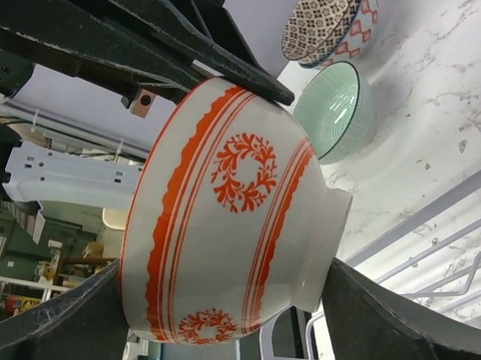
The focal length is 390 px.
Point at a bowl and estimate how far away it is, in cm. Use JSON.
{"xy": [233, 232], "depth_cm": 11.8}
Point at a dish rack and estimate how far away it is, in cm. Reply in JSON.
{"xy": [479, 274], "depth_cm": 28.1}
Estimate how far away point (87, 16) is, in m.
0.145
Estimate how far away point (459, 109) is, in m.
0.330
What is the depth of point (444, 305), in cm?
29.8
